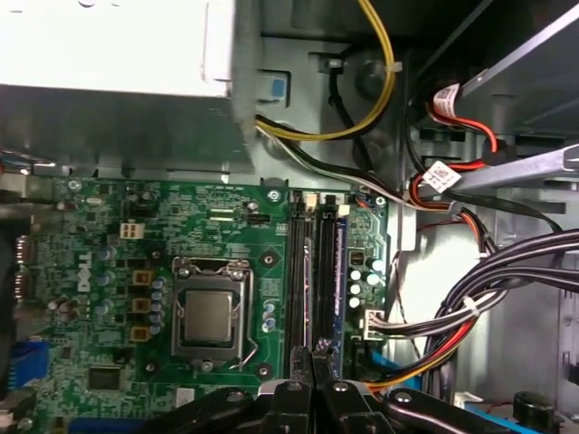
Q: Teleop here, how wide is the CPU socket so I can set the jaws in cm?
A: 5.0 cm
